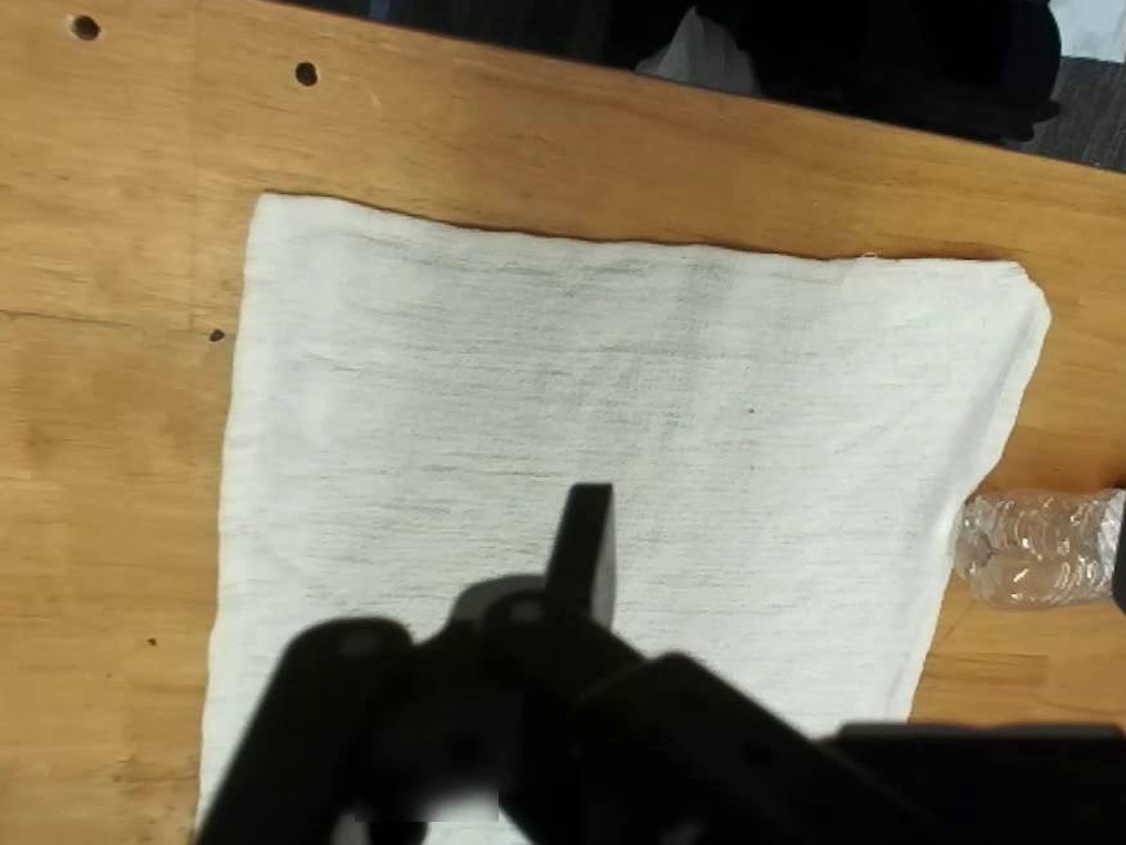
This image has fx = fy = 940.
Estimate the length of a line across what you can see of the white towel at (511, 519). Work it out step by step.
Physical span ≈ 38.7 cm
Edges: (221, 492), (947, 560)
Span in the image = √((947 − 221)² + (560 − 492)²) = 729 px
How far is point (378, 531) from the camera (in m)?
0.467
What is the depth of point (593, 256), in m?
0.439
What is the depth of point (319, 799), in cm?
8.4
